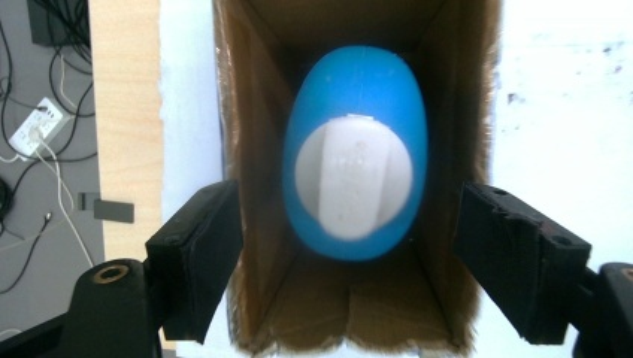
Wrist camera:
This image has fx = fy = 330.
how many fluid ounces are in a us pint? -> 16 fluid ounces
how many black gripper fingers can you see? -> two
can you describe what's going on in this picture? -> a robot gripper is positioned over an open cardboard box with a rounded blue and white item inside. the box sits on a table with a white surface and a light wood edge. off to the left, there's a grey floor with some cables and a white power strip.
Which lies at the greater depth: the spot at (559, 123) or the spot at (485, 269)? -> the spot at (559, 123)
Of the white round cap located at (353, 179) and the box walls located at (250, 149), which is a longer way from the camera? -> the box walls
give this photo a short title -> blue and white object in a cardboard box
